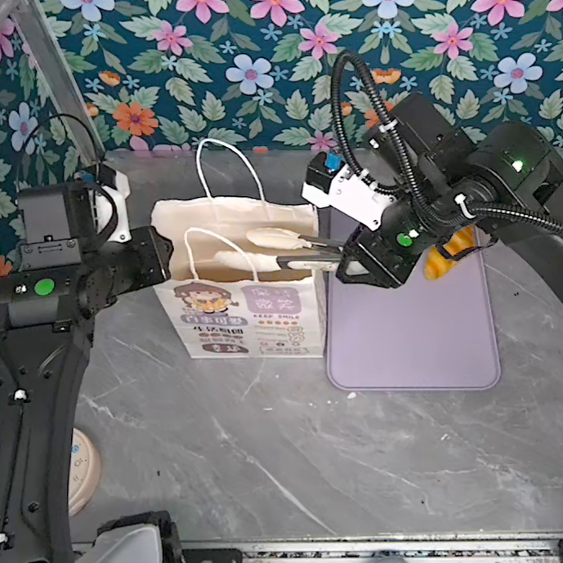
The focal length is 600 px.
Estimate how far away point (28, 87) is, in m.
1.05
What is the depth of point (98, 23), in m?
1.04
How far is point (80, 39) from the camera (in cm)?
106.3
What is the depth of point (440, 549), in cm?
78.8
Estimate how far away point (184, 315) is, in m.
0.83
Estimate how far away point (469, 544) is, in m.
0.79
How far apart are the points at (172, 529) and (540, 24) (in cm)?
94.1
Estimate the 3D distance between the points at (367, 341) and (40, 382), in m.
0.57
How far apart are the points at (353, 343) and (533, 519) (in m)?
0.35
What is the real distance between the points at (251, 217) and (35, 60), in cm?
54.9
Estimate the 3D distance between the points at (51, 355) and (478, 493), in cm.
61.8
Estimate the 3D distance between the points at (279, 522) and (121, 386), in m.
0.32
